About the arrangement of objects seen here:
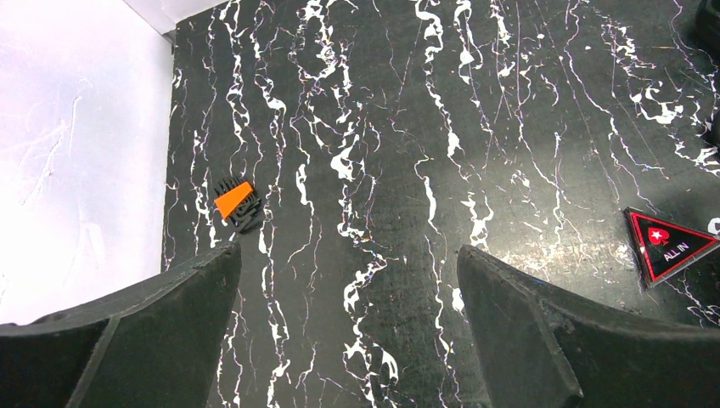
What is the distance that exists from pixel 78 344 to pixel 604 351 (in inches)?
3.56

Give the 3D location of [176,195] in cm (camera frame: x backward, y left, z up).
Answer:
(-49.3, 23.9, 1.7)

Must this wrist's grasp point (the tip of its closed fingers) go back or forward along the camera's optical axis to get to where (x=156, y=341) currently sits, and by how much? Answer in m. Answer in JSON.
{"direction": "back", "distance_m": 0.063}

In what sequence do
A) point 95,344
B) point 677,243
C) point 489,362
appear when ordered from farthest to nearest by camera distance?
point 677,243 > point 489,362 > point 95,344

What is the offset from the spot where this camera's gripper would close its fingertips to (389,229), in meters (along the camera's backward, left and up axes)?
(-0.235, -0.040, -0.005)

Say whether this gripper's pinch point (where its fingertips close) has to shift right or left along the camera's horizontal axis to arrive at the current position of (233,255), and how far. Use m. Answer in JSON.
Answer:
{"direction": "left", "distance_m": 0.044}

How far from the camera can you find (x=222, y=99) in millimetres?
522

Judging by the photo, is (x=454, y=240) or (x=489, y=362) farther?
(x=454, y=240)

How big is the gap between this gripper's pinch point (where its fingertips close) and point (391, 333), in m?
0.23

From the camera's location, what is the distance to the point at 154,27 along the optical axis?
0.62 metres

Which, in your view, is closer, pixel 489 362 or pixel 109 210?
pixel 489 362

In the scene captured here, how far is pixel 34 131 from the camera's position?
391 mm

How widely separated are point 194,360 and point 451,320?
27.7cm

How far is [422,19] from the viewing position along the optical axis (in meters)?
0.46

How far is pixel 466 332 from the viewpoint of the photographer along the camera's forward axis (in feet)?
1.09

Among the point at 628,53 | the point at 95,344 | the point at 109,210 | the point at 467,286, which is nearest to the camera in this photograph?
the point at 95,344

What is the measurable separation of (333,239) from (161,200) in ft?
0.87

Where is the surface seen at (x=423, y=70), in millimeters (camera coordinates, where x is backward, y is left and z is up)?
(-432, -83, 161)

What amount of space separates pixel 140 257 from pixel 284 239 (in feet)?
0.65

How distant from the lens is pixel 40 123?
0.40 metres

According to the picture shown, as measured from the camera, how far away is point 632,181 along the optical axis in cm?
32.6

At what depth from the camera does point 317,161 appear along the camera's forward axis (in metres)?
0.44

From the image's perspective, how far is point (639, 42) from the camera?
1.187ft

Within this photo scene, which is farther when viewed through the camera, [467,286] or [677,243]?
[677,243]

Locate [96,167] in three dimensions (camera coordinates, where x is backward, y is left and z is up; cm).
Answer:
(-45.1, 31.9, 5.0)

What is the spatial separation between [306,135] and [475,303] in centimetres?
36.5

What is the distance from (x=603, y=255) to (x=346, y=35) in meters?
0.39
